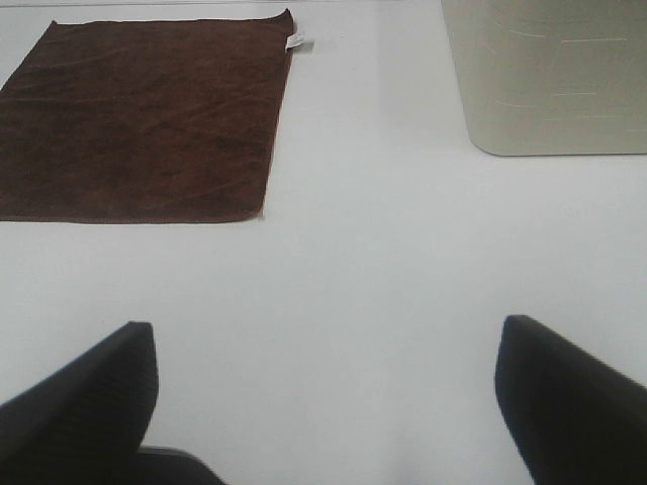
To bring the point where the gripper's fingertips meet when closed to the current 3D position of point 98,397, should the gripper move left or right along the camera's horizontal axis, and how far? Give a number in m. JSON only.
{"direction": "left", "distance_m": 0.041}

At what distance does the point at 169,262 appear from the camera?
1.378 ft

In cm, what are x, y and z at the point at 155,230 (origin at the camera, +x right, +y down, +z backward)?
(-14.7, 0.5, -44.1)

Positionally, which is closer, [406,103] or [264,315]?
[264,315]

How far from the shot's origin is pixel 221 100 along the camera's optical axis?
534 millimetres

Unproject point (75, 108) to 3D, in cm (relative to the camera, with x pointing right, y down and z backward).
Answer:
(-25.9, -12.2, -53.2)

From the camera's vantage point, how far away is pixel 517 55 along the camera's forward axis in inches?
14.87

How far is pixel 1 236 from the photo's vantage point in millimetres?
444

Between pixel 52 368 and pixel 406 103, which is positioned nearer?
pixel 52 368

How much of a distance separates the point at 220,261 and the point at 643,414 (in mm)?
366

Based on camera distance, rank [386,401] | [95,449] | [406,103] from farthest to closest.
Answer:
[406,103] > [386,401] > [95,449]

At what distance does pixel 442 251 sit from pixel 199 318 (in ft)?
0.652

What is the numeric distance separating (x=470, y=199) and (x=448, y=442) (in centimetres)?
20.5

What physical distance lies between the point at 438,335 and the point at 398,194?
137 millimetres

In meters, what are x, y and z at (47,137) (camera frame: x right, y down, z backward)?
(-0.274, -0.087, -0.506)

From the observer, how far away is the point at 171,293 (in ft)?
1.317

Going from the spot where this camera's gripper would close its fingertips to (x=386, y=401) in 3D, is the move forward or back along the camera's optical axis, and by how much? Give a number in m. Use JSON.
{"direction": "forward", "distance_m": 0.219}

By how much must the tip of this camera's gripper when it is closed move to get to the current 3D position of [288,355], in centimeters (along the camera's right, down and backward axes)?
(-2.5, 6.2, -24.4)

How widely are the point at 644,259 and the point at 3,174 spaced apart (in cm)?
56.0

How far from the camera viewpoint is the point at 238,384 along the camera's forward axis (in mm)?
354

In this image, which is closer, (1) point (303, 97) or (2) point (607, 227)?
(2) point (607, 227)

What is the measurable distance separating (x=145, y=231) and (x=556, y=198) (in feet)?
1.166

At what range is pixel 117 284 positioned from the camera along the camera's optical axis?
40.9 centimetres

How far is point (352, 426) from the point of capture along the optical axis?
13.05 inches

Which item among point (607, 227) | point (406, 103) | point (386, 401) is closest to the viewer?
point (386, 401)

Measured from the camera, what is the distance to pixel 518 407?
110 millimetres

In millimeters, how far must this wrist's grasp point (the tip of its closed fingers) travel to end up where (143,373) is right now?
41
